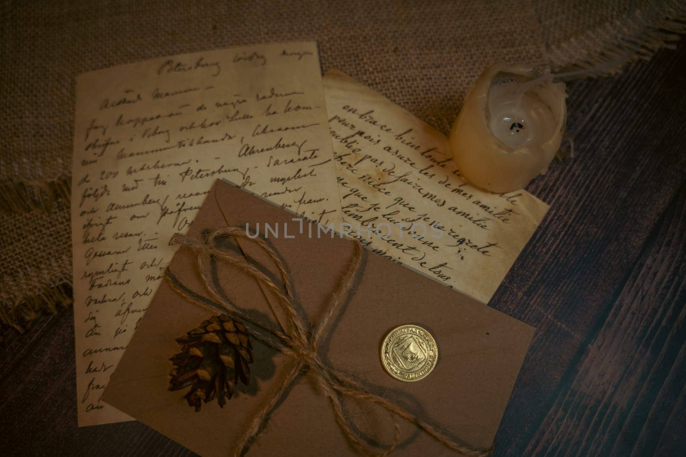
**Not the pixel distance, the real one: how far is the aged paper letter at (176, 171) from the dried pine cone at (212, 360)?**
10.4cm.

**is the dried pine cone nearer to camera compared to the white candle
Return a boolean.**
True

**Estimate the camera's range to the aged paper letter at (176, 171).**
25.5cm.

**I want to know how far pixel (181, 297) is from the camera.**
23.7cm.

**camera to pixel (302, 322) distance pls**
22.9cm.

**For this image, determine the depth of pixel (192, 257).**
24.0cm.

